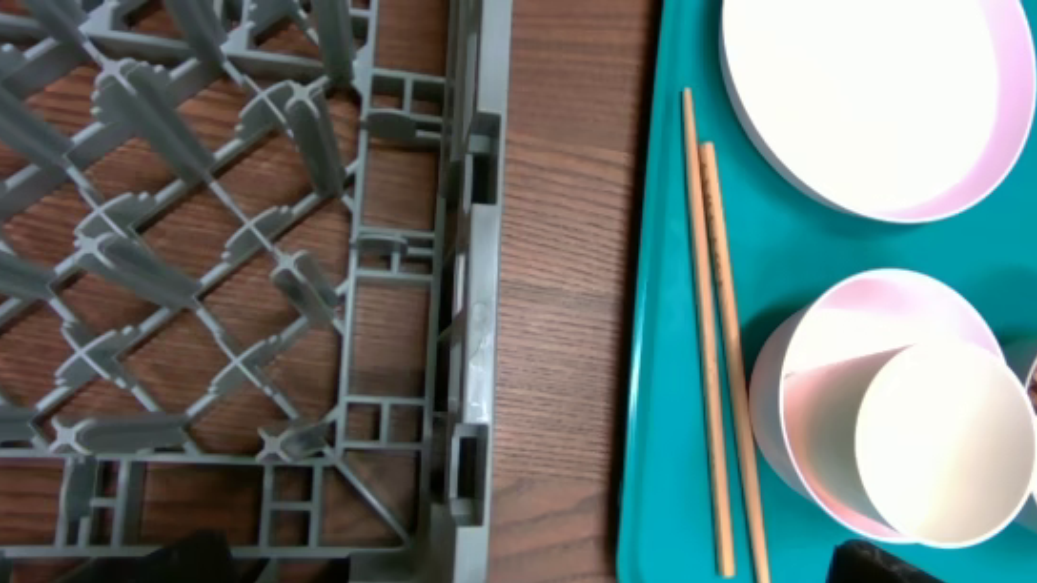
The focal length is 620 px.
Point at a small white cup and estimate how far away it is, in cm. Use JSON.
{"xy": [944, 435], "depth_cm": 22.9}
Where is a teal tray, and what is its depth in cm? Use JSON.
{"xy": [1034, 254], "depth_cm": 35.4}
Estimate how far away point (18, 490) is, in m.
0.239
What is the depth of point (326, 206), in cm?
27.4
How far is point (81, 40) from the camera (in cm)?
24.5
